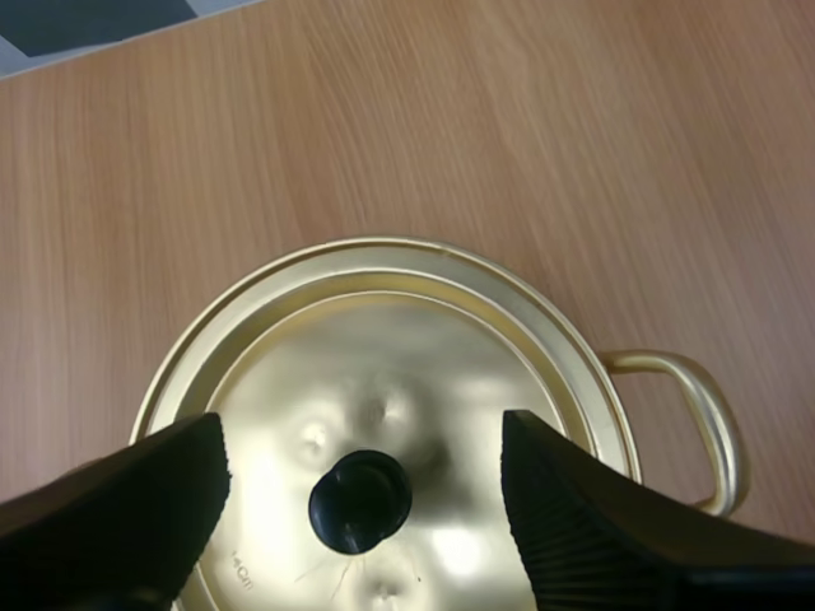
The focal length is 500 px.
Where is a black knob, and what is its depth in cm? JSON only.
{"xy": [359, 500], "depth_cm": 13.7}
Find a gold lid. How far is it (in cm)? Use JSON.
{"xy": [383, 363], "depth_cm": 18.0}
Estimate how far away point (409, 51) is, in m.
0.28
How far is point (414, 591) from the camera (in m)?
0.16
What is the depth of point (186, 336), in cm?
18.2
